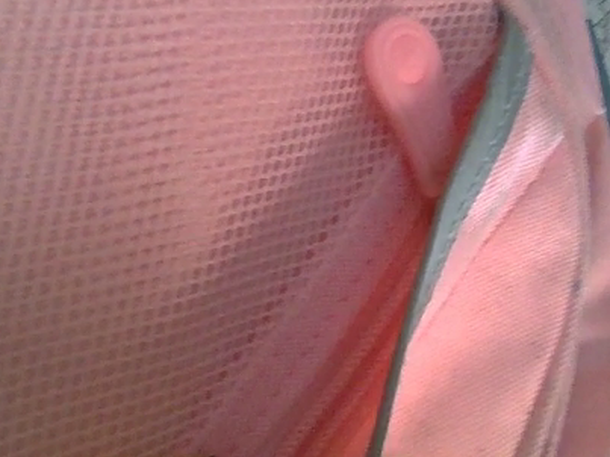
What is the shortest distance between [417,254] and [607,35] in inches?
8.55

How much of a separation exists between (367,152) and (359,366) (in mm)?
36

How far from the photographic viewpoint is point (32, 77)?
0.068 meters

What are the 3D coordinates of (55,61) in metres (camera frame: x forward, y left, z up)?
(0.069, 0.029, 0.019)

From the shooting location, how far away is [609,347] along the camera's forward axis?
0.144 m

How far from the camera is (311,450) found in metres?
0.090

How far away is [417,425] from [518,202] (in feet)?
0.176

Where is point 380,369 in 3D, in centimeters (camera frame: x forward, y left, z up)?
(9.6, -1.2, -2.3)

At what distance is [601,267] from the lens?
0.483 ft

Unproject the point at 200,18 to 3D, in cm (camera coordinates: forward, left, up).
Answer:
(7.9, 1.4, 2.8)

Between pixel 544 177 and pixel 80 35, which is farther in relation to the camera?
pixel 544 177

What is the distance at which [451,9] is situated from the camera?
0.110 metres

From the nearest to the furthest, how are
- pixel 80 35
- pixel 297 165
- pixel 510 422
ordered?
pixel 80 35 → pixel 297 165 → pixel 510 422

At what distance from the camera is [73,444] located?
2.93 inches

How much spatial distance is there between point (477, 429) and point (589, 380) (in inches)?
1.58

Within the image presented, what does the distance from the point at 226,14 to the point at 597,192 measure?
0.109 m

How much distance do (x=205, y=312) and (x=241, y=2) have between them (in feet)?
0.143

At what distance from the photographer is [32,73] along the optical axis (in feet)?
0.223

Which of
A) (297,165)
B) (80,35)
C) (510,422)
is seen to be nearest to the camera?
(80,35)

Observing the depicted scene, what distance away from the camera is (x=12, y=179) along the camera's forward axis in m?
0.068

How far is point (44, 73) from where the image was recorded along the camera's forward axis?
6.9 centimetres

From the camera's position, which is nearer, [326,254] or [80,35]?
[80,35]
